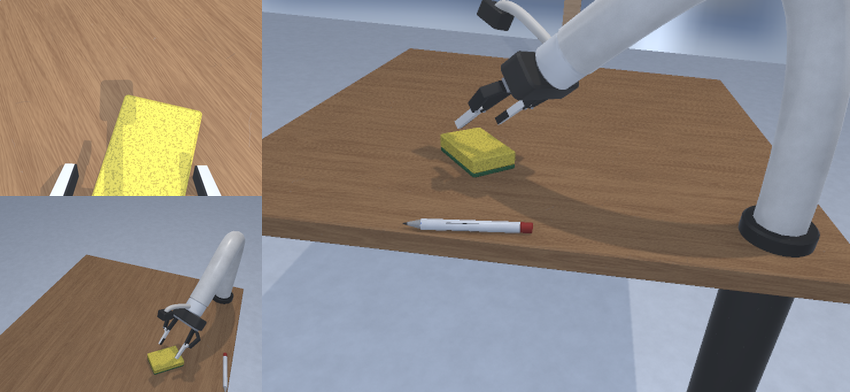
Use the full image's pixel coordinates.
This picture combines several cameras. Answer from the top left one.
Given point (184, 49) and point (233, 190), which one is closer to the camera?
point (233, 190)

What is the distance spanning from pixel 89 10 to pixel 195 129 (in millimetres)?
203

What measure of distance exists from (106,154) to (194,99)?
0.10m

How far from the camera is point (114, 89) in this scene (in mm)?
213

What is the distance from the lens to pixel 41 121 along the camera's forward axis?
0.22 metres

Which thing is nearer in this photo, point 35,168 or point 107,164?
point 107,164

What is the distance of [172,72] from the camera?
206 mm

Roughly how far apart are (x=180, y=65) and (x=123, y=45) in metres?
0.07

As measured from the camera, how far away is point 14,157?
8.25 inches

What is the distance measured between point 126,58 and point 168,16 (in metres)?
0.07

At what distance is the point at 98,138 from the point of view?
198 mm

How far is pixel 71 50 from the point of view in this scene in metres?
0.24

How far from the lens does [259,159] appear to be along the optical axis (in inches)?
6.47

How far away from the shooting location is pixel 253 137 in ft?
0.56

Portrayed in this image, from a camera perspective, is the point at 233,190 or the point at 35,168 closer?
the point at 233,190

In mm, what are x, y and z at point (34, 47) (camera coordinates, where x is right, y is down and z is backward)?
(-126, -66, -257)

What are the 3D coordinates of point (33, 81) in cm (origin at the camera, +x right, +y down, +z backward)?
(-11.8, -2.0, -23.9)
